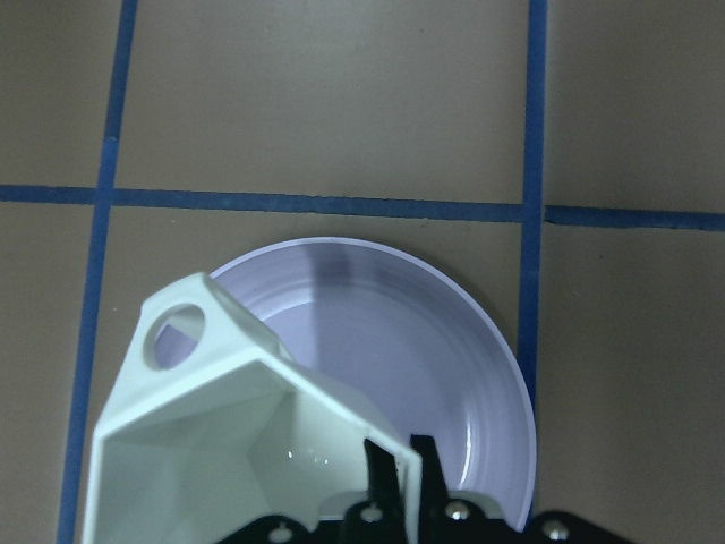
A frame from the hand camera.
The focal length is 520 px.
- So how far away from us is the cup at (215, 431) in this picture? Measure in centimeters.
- 17.3 cm
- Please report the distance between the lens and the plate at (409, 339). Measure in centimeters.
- 27.4 cm
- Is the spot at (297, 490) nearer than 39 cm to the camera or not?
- Yes
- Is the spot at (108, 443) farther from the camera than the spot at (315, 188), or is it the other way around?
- The spot at (315, 188)
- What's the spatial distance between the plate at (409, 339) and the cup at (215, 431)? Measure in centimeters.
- 12.5 cm
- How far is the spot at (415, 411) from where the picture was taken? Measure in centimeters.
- 27.2 cm
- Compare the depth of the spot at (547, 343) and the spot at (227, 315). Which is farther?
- The spot at (547, 343)
